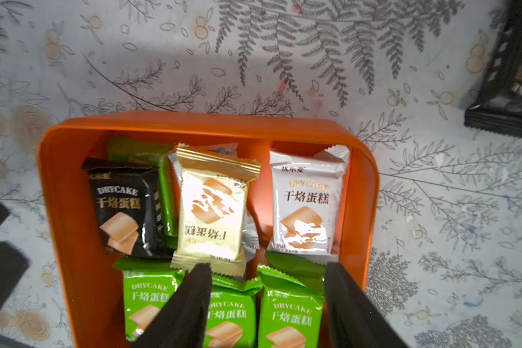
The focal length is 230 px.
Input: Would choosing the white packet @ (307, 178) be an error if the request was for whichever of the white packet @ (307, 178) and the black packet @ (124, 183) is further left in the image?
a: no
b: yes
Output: b
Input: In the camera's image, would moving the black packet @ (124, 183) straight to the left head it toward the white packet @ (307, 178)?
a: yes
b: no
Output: b
